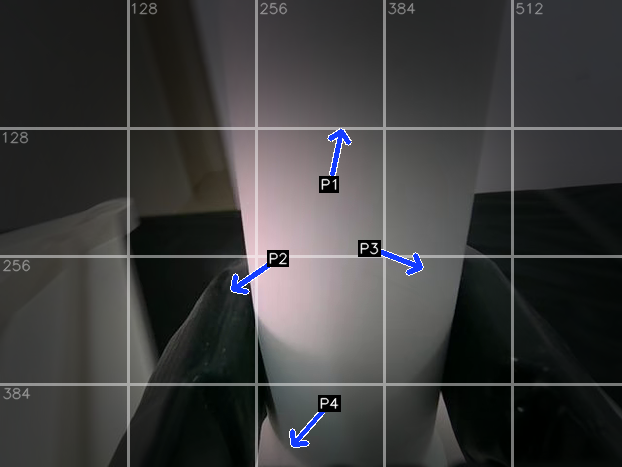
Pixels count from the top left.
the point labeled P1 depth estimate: 0.052 metres
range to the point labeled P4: 0.069 metres
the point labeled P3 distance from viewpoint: 0.056 metres
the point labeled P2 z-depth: 0.068 metres
